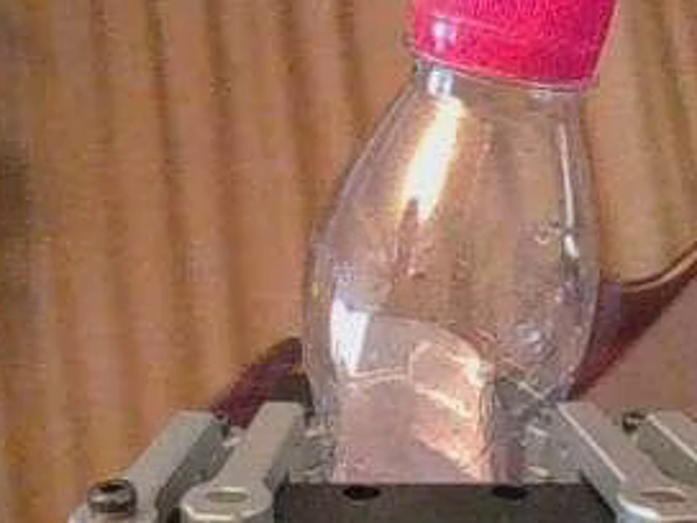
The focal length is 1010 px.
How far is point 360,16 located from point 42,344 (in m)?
1.22

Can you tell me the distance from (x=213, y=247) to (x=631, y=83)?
110.3cm

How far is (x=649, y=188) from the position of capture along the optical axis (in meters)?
2.20

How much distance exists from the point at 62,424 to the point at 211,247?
630 mm

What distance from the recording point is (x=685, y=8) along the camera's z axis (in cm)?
221.8

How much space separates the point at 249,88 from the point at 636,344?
3.982 feet

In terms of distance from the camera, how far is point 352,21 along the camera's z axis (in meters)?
2.43

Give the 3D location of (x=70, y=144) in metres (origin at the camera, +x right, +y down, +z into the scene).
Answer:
(-0.742, -0.315, 2.679)

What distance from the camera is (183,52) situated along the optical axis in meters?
2.57

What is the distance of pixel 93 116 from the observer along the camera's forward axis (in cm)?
265.7

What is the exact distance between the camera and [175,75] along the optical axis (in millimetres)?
2582

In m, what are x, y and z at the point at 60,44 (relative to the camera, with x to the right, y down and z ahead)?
(-0.777, -0.587, 2.677)

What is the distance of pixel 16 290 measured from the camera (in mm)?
2741

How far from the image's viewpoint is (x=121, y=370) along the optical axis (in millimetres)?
2670

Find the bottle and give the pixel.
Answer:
(452, 285)
